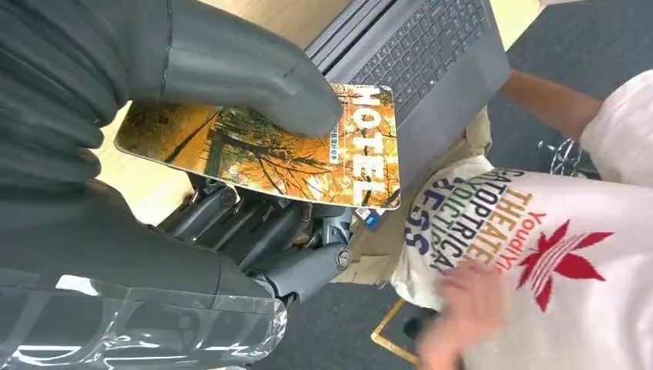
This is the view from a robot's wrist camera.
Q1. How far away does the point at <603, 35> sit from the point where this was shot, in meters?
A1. About 1.97 m from the camera.

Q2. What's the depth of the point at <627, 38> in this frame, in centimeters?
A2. It's roughly 209 cm from the lens.

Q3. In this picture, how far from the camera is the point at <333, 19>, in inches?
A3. Close to 15 in.

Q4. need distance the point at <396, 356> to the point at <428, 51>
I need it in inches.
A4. About 80 in.

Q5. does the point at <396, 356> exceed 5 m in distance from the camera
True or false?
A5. false

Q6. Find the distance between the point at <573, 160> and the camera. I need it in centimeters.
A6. About 206 cm from the camera.

